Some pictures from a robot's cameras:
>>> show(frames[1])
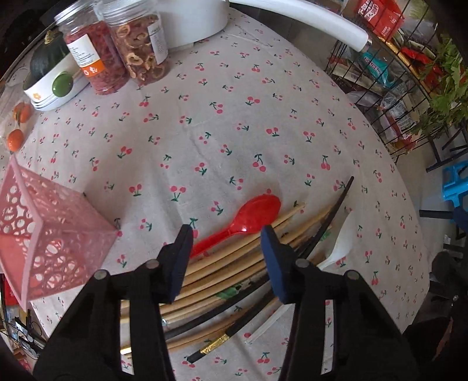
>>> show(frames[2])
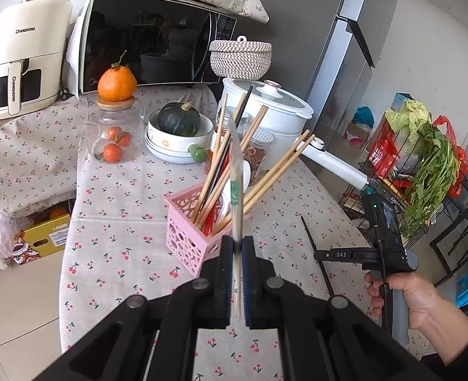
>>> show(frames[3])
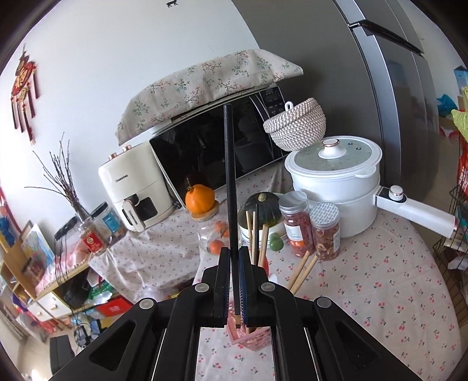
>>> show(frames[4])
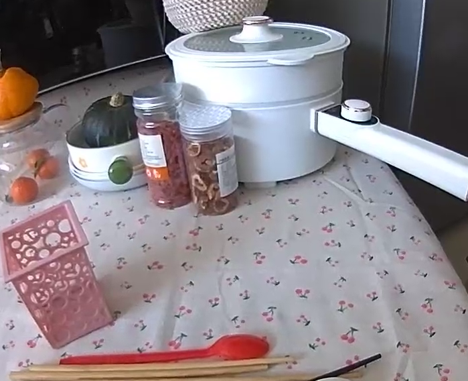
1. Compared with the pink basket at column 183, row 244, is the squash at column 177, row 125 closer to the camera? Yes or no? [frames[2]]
No
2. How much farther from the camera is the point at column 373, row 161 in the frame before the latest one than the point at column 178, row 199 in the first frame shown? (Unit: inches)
4.1
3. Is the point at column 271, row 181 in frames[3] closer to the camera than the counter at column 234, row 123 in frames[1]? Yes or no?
No
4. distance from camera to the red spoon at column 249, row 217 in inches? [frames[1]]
5.6
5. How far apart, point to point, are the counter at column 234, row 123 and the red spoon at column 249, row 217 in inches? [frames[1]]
3.8
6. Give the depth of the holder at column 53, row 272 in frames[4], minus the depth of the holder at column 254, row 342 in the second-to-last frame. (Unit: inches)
3.5
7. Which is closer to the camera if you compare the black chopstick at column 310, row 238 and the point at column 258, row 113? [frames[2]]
point at column 258, row 113
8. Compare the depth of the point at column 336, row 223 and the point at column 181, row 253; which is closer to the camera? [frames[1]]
point at column 181, row 253
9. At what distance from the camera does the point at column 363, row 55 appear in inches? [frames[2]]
25.0
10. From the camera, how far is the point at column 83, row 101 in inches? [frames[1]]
7.1
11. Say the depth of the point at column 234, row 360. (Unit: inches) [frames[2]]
7.4
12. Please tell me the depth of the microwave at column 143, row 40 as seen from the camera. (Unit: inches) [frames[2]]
14.7
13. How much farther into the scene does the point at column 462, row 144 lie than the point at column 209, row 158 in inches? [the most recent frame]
11.4
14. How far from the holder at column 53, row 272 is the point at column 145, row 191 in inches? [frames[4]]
10.0
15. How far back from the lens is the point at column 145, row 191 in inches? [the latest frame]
21.7
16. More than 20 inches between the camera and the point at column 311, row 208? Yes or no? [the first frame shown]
No
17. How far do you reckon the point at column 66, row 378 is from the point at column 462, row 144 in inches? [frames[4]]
30.9
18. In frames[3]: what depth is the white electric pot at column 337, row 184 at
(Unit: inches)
11.3
